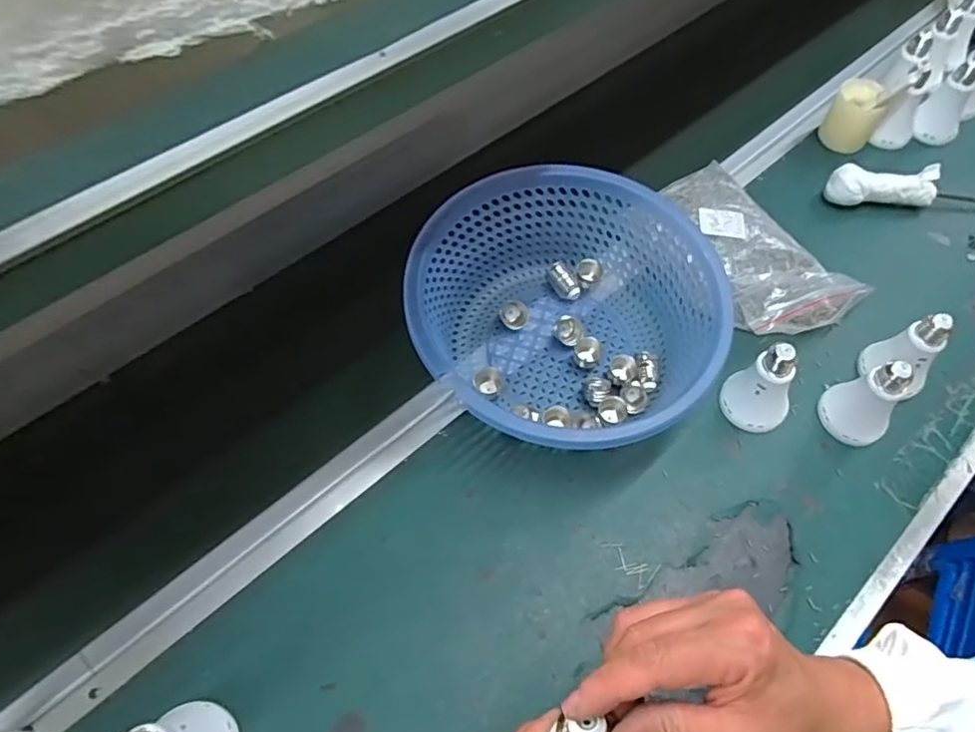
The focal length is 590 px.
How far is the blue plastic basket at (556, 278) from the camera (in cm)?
54.5
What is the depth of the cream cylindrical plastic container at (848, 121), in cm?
75.0
